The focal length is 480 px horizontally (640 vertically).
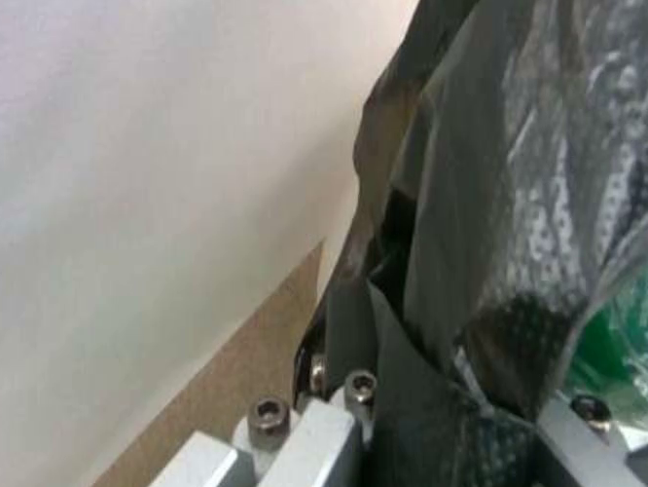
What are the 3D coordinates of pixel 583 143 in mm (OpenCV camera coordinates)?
(37, -11, 67)

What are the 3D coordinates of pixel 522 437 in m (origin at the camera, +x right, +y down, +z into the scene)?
(0.033, 0.024, 0.076)

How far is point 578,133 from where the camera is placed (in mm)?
67

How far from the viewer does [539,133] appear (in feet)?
0.23

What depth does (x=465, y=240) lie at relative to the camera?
0.259ft

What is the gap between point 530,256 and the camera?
6.9 centimetres

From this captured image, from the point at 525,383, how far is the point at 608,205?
0.02 m

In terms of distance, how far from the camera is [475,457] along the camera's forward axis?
76mm

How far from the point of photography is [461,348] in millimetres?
77

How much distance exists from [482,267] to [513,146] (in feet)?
0.05

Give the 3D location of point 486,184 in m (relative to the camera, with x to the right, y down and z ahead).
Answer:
(0.026, -0.007, 0.076)

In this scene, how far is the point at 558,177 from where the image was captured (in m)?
0.07

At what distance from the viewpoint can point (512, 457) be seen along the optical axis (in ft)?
0.25

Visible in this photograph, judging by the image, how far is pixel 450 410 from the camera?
77mm
